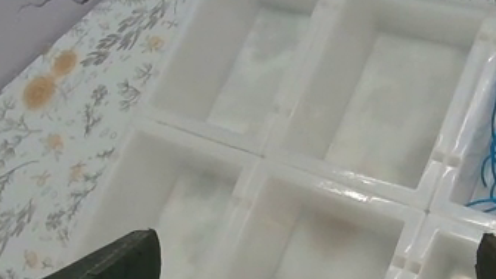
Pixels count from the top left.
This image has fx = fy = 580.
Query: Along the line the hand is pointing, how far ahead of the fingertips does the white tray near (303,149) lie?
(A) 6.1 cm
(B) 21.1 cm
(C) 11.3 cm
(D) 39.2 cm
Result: B
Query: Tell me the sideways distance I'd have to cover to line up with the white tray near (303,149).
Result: Left 1.5 cm.
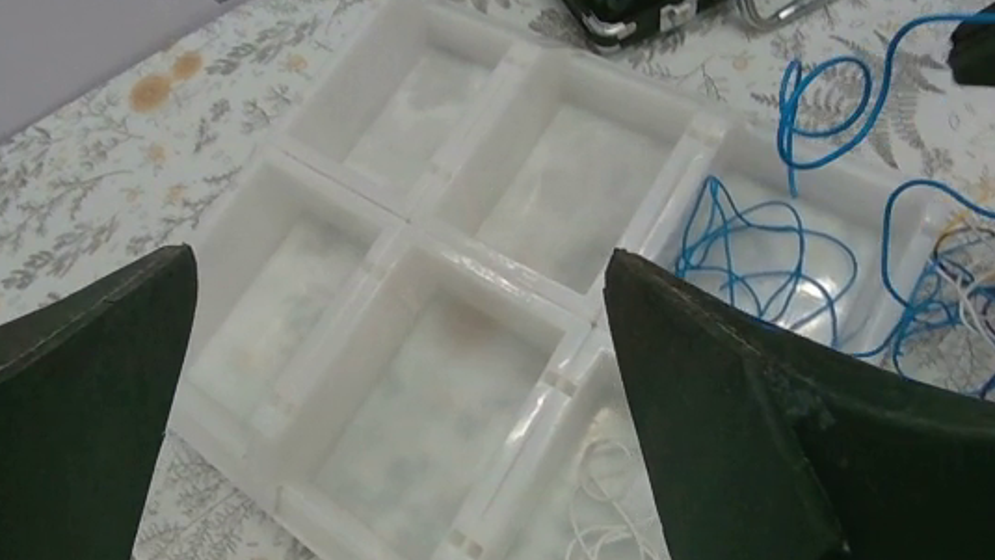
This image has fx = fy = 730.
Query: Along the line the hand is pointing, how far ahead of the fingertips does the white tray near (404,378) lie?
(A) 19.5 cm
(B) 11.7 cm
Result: B
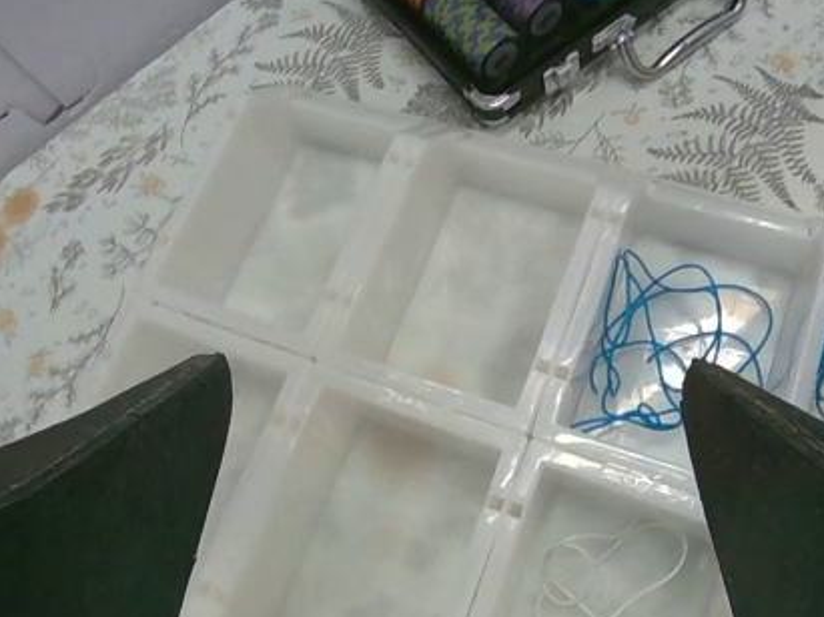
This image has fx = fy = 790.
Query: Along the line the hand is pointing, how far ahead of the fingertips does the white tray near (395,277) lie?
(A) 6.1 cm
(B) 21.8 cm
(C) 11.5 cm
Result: B
